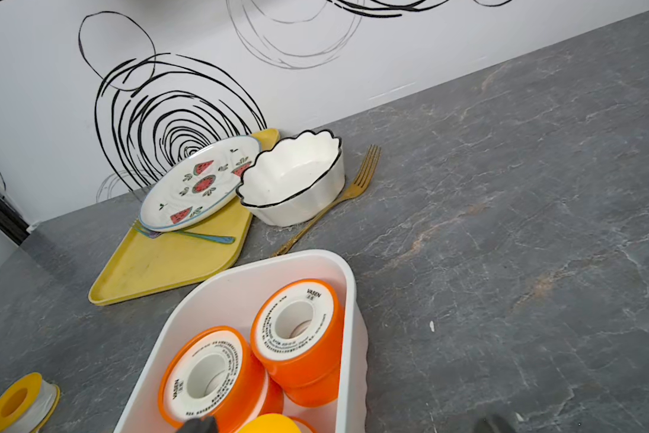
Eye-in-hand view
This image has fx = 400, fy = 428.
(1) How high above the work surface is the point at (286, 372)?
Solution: Its height is 4.6 cm.
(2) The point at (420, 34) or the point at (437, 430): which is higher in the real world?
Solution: It's the point at (420, 34).
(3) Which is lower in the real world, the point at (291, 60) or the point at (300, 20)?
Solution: The point at (291, 60) is lower.
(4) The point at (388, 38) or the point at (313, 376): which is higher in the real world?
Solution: The point at (388, 38) is higher.
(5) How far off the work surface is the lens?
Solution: The camera is at 26.0 cm.
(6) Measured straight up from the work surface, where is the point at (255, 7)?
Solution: Its height is 17.6 cm.
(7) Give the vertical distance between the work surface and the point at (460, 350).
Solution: Its height is 0.0 cm.
